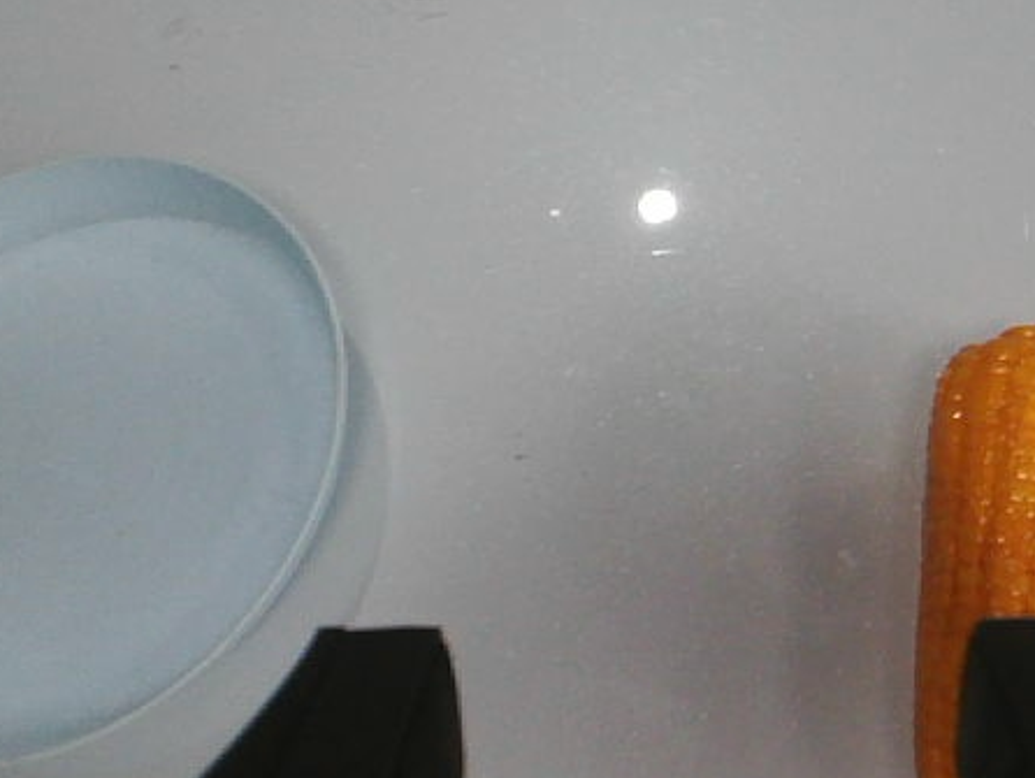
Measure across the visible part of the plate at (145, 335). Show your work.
Real size ≈ 17.4 cm
Opposite edges: (146, 161), (146, 702)
Size in pixels = 702 - 161 = 541 px
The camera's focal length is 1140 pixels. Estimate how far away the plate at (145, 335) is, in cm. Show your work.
Distance = focal length · real size / size in pixels = 1140 · 17.4 / 541 = 36.7 cm
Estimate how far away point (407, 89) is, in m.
0.391
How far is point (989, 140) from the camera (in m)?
0.357
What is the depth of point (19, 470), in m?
0.356
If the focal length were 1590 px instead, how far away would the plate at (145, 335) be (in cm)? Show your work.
Distance = focal length · real size / size in pixels = 1590 · 17.4 / 541 = 51.1 cm
